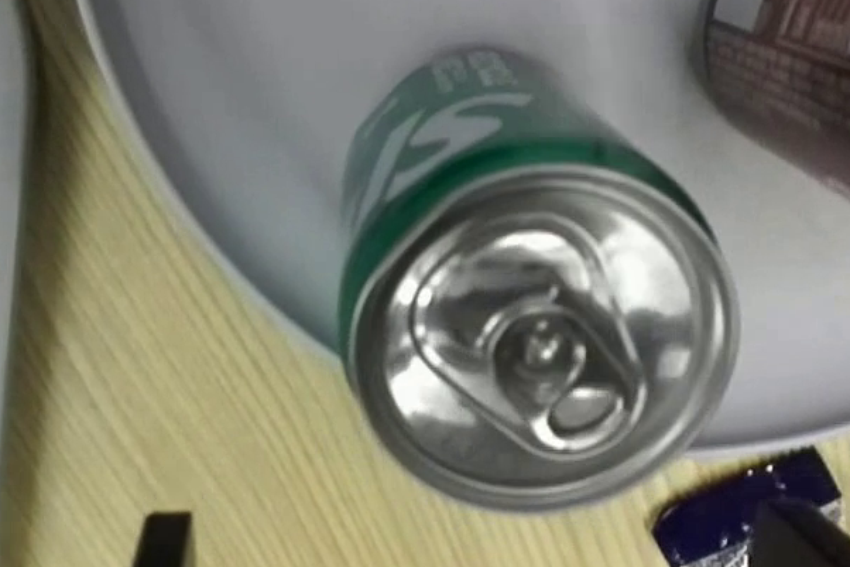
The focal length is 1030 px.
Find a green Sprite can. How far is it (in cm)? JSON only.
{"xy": [535, 291], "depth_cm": 14.1}
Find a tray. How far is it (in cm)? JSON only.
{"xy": [260, 34], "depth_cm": 22.7}
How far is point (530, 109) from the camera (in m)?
0.156
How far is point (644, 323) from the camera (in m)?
0.142
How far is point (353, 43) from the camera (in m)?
0.227
